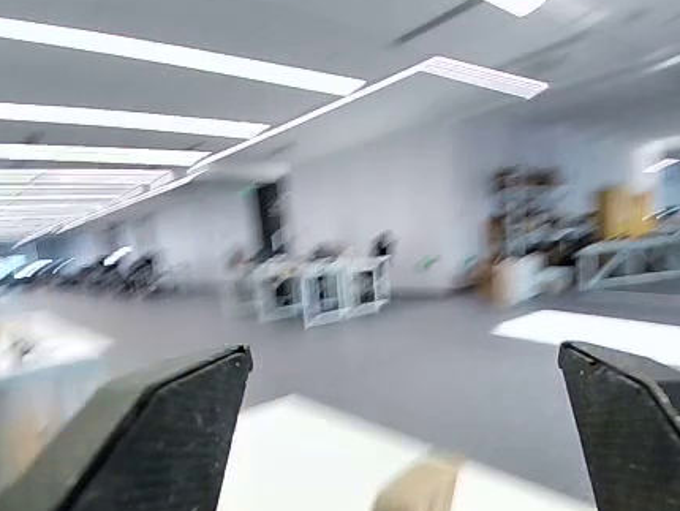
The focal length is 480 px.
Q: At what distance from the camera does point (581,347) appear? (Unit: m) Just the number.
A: 0.09
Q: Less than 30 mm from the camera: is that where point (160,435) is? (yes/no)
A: no
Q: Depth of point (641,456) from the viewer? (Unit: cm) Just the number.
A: 6
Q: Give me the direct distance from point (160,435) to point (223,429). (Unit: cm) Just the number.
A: 2
